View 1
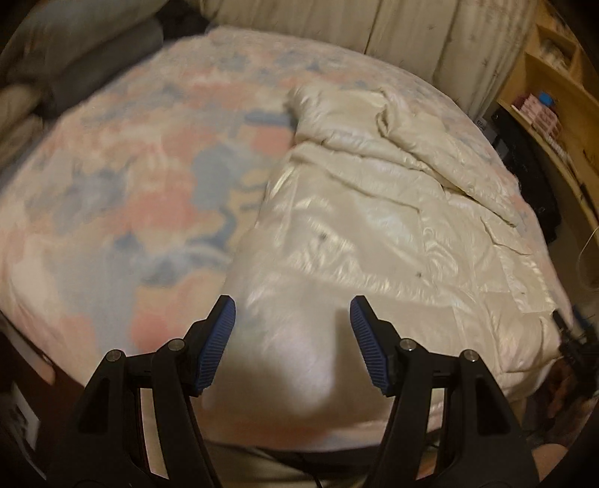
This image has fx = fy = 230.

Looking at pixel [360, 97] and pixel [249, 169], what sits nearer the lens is pixel [249, 169].
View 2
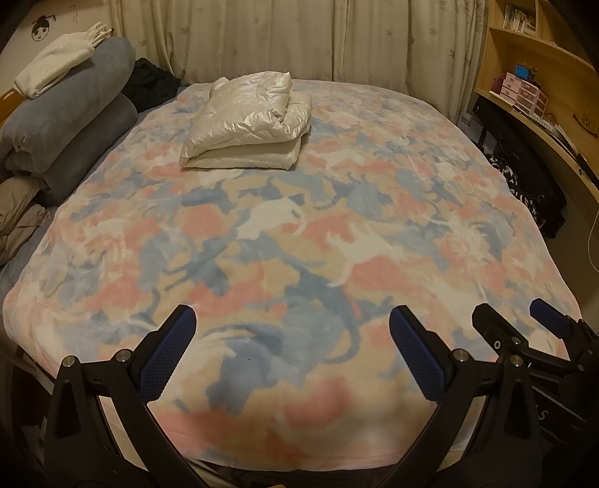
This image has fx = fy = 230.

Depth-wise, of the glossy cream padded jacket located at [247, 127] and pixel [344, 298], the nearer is pixel [344, 298].
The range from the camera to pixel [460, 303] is 0.196 m.
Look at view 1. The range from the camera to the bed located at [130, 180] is 0.260 m.
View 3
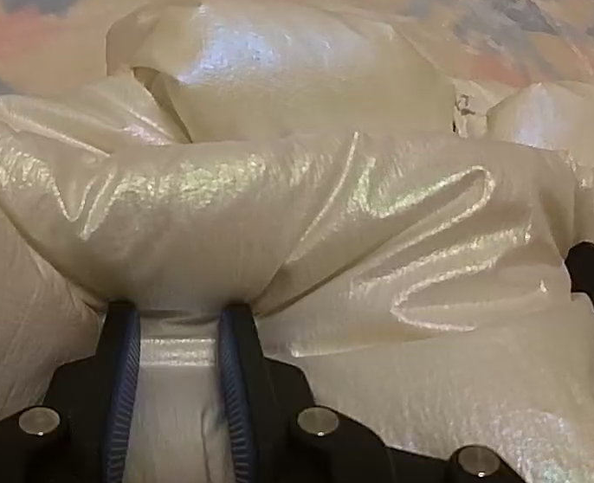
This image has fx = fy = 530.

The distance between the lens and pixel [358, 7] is 0.298 m.
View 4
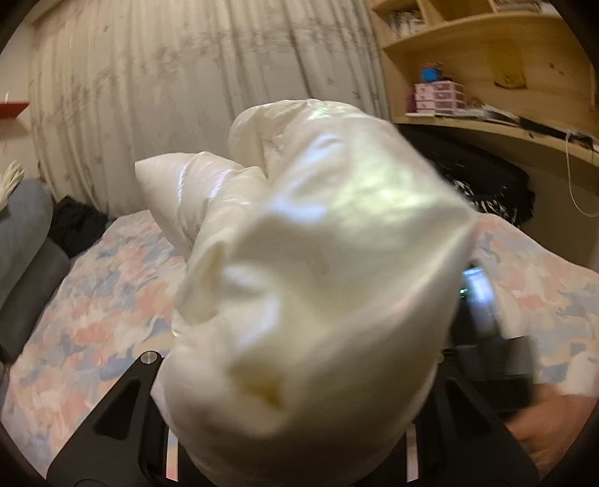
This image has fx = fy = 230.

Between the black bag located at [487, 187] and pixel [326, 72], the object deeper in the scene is pixel [326, 72].
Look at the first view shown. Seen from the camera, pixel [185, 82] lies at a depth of 0.460 m.
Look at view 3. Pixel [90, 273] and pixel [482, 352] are 0.096 m apart.
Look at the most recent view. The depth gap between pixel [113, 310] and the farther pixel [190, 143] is 1.005 m.
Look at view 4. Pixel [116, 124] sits 1.153 m from the camera.
